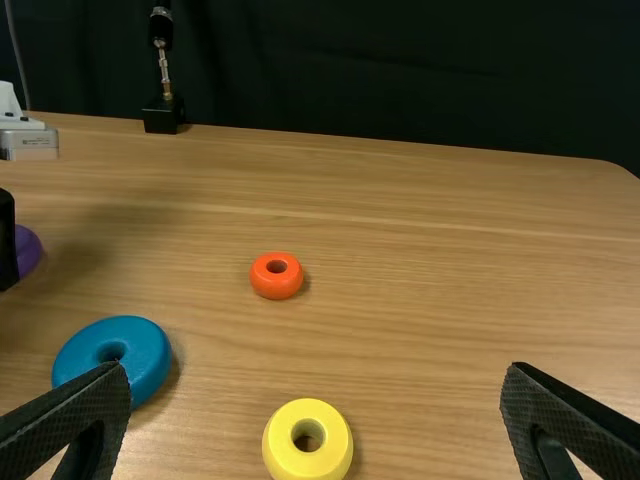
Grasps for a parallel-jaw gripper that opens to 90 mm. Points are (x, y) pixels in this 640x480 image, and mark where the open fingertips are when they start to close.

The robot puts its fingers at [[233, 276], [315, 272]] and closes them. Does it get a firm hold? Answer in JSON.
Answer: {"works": true}

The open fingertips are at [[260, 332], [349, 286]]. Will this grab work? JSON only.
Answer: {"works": false, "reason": "misses"}

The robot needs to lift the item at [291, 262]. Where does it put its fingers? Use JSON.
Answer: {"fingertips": [[237, 281], [314, 283]]}

